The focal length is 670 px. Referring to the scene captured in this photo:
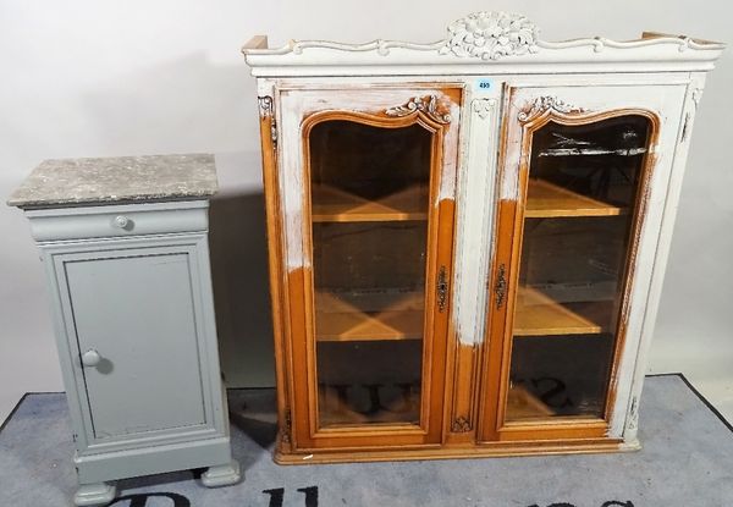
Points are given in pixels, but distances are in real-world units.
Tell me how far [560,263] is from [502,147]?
1.66 feet

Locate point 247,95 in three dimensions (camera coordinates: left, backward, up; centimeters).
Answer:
(37, -210, 49)

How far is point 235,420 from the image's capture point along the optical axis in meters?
2.29

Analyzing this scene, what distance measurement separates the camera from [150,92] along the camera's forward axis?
6.81ft

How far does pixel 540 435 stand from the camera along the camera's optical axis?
2.09 meters

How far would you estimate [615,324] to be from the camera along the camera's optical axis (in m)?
2.00

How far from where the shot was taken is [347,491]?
6.44 feet

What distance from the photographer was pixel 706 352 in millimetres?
2590

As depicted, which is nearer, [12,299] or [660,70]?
[660,70]

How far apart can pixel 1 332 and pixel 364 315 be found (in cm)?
133

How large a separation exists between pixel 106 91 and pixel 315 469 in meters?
1.33

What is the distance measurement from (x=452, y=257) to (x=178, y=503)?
1.05 meters

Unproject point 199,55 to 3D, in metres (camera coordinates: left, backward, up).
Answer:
(0.51, -2.04, 0.60)

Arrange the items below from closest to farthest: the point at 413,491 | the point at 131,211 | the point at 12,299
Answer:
1. the point at 131,211
2. the point at 413,491
3. the point at 12,299

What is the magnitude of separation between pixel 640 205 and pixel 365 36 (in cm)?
95

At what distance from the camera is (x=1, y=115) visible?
6.81ft

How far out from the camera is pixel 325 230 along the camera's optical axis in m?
1.84

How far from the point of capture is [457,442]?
2092mm

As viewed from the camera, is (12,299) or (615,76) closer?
(615,76)

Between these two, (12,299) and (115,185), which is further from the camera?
(12,299)

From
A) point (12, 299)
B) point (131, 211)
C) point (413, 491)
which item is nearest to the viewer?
point (131, 211)

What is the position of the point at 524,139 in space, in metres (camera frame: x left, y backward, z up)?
(-0.41, -1.72, 0.29)

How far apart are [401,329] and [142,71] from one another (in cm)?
111
